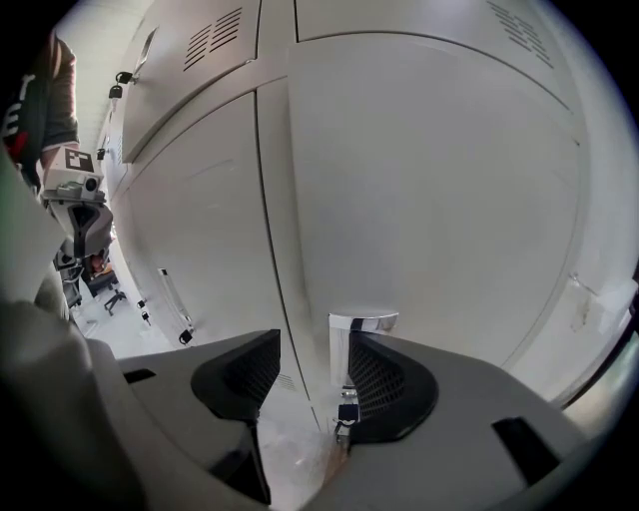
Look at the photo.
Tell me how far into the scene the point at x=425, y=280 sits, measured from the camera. About 8.8 cm from the camera.
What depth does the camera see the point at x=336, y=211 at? The camera is 8.9 cm from the point at x=336, y=211.
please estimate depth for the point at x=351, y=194 Roughly 8.3 cm from the viewpoint.
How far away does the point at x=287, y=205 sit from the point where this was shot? That's 9.5 cm.
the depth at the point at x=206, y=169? It's about 10.0 cm away.
